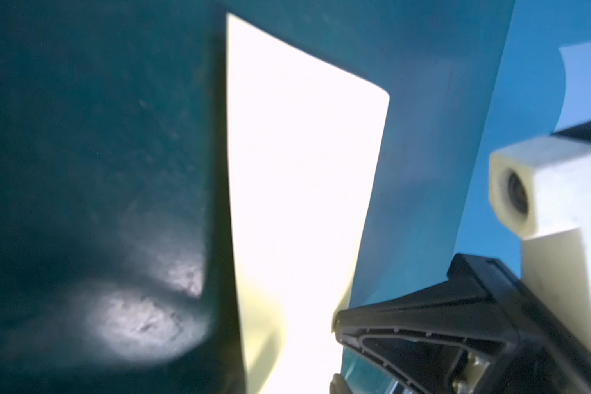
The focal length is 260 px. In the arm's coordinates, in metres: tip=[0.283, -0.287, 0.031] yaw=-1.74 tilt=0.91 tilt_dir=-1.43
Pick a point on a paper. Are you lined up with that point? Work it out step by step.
Paper: at (299, 181)
Going straight down, the gripper lands at: (255, 355)
Error right in the image ≈ 0.015 m
Error up in the image ≈ 0.063 m
Image right, in the arm's axes = (cos(yaw), sin(yaw)) = (cos(-1.74), sin(-1.74)) = (-0.168, -0.986)
Image up, in the arm's axes = (-sin(yaw), cos(yaw)) = (0.986, -0.168)
Move = error right · image right + error up · image up = 0.015 · (-0.168, -0.986) + 0.063 · (0.986, -0.168) = (0.060, -0.025) m
Goal = tip + move = (0.283, -0.287) + (0.060, -0.025) = (0.343, -0.312) m
Length of the move = √(0.060² + (-0.025)²) = 0.065 m
Lined up (within 0.02 m)? 0.065 ≥ 0.02, so no
